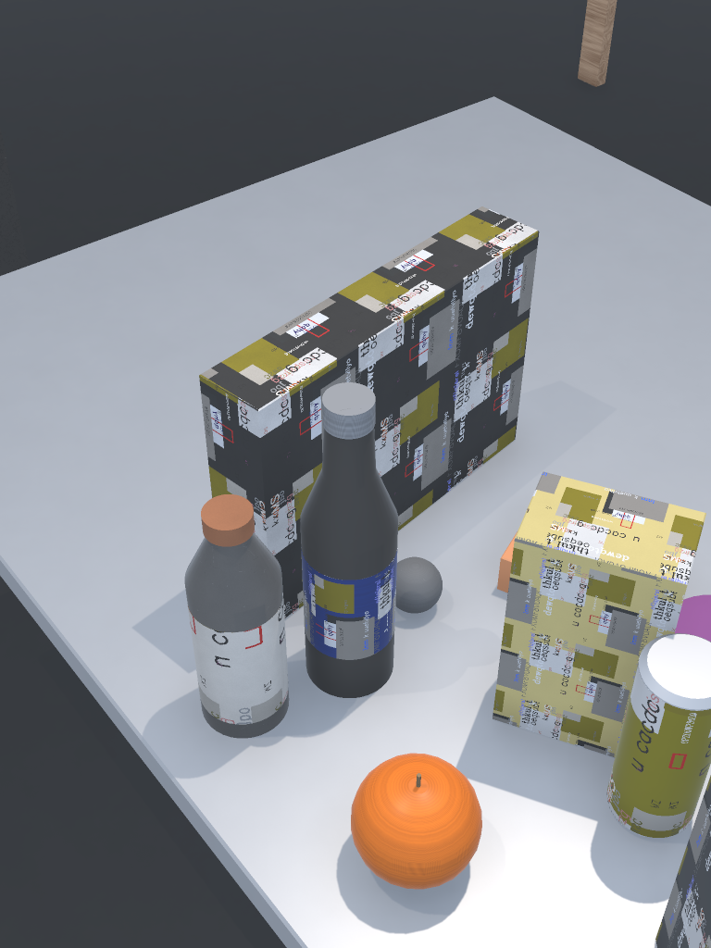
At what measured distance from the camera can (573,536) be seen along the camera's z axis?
68.9 centimetres

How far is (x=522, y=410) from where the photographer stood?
1.042 metres

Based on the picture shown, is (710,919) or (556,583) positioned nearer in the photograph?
(710,919)

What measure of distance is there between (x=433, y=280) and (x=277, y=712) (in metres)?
0.308

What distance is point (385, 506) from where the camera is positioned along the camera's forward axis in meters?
0.726

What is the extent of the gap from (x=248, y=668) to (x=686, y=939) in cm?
28.9

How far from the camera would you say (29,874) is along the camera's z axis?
1.443 meters

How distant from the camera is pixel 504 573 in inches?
34.40

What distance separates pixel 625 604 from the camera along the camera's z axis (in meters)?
0.689

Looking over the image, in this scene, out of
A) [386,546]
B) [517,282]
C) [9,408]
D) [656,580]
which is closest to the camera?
[656,580]

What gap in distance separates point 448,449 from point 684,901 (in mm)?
398

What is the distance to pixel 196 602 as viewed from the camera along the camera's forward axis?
0.715 metres

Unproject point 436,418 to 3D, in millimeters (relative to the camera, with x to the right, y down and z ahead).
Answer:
(59, -40, 895)

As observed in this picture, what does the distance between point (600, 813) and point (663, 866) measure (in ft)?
0.157

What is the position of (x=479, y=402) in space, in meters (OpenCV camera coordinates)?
(0.095, -0.055, 0.934)

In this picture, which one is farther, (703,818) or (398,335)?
(398,335)

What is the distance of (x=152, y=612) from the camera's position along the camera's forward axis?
87.1cm

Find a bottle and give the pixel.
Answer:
(349, 554)
